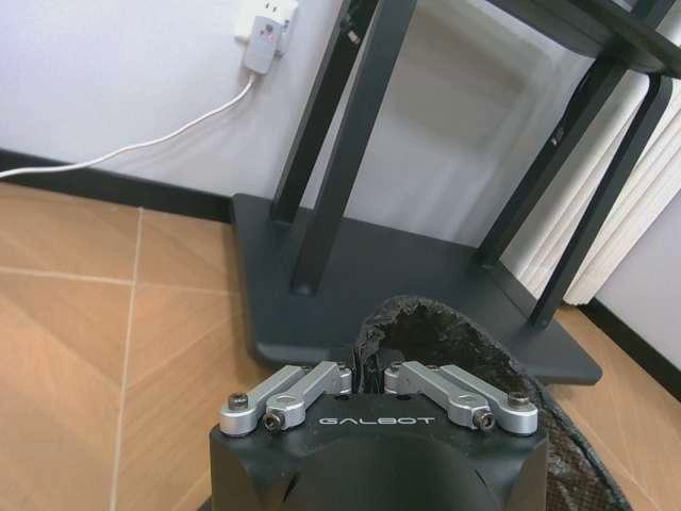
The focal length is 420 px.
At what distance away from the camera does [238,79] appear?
72.9 centimetres

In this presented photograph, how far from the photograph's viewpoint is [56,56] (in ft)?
2.081

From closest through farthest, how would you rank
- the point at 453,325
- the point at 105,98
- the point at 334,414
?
the point at 334,414 < the point at 453,325 < the point at 105,98

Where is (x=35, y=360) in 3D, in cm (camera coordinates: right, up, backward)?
(-35.1, -11.3, -47.6)

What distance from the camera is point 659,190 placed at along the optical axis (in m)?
1.028

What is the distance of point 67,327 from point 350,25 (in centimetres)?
56.7

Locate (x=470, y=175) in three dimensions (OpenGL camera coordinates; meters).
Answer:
(0.312, 0.210, -1.017)

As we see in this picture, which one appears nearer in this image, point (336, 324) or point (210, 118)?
point (336, 324)

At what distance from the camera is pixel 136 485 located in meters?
0.411

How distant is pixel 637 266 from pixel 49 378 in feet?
4.390

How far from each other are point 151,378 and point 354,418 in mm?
447

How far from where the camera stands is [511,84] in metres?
0.903

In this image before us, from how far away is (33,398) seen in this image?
44.0cm

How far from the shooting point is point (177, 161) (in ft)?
2.564

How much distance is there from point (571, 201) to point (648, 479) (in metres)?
0.563

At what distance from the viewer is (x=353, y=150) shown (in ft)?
1.834

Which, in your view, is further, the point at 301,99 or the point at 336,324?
the point at 301,99

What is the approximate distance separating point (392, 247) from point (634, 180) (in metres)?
0.612

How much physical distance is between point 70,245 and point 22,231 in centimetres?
6.7

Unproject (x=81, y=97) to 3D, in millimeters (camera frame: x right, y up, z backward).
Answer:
(-423, 266, -674)

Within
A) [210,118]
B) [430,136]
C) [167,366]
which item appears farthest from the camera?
[430,136]

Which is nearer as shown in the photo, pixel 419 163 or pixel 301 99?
pixel 301 99

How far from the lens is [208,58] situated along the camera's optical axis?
2.281 feet
